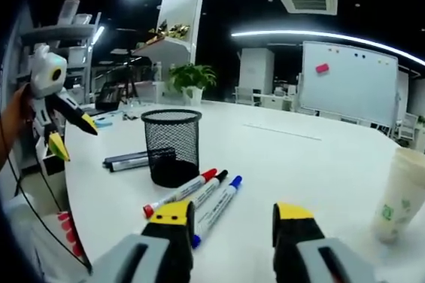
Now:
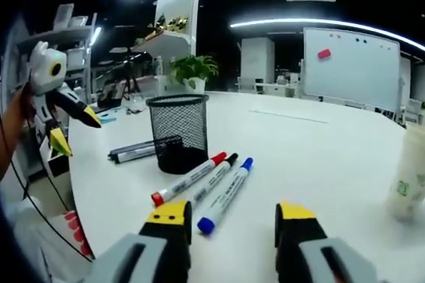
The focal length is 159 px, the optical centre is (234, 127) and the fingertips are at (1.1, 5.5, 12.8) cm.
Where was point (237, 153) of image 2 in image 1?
[227, 170]
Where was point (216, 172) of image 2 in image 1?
[205, 189]
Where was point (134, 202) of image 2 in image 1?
[126, 212]
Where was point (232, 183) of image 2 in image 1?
[219, 201]
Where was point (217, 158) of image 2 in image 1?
[207, 174]
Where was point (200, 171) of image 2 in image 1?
[190, 187]
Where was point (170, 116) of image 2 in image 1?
[163, 132]
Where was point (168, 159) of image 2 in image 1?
[160, 171]
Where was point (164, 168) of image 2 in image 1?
[156, 180]
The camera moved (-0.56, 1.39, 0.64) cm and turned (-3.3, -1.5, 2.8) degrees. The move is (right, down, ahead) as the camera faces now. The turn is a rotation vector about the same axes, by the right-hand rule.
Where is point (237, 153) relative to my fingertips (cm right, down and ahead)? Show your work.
Same point in image 1: (227, 170)
Lens distortion: small
With the camera's turn undone = (227, 170) rotated by (3.3, 1.5, -2.8) degrees = (233, 160)
Parallax in y = 160 - 153 = 7 px, too small to triangulate
Depth by eye ≈ 24.2 cm
Right of the camera = (x - centre x) × depth / focal length = (237 - 234) × 24.2 / 159 = 0.5 cm
Down from the camera = (y - centre y) × depth / focal length = (153 - 127) × 24.2 / 159 = 4.0 cm
From the fingertips = (right, down, depth) - fingertips = (0.5, 4.0, 24.2) - (1.1, 5.5, 12.8) = (-0.6, -1.5, 11.4) cm
Between the fingers? no
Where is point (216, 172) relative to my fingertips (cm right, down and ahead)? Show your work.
Same point in image 1: (205, 189)
Lens distortion: small
With the camera's turn undone = (205, 189) rotated by (3.3, 1.5, -2.8) degrees = (213, 180)
Parallax in y = 180 - 172 = 8 px, too small to triangulate
Depth by eye ≈ 18.8 cm
Right of the camera ≈ -2.3 cm
Down from the camera ≈ 5.5 cm
From the fingertips = (right, down, depth) - fingertips = (-2.3, 5.5, 18.8) - (1.1, 5.5, 12.8) = (-3.4, 0.0, 6.0) cm
Between the fingers? no
